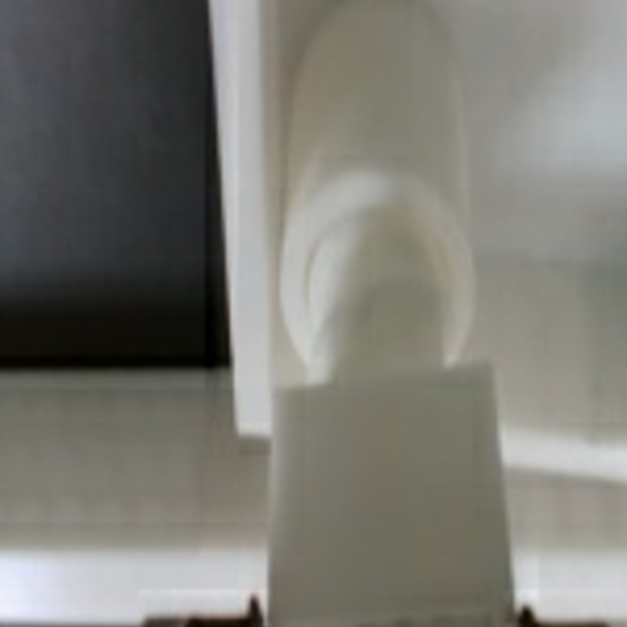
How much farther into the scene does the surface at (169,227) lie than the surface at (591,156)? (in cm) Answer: 2.0 centimeters
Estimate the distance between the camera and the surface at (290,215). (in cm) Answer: 9.5 centimeters
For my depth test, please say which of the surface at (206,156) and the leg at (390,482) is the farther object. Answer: The surface at (206,156)
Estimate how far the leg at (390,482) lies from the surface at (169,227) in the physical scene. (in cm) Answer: 9.0 centimeters
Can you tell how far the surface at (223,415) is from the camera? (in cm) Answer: 16.7 centimeters
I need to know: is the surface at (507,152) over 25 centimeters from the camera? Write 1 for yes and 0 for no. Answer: 0
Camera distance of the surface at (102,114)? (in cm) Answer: 13.9 centimeters
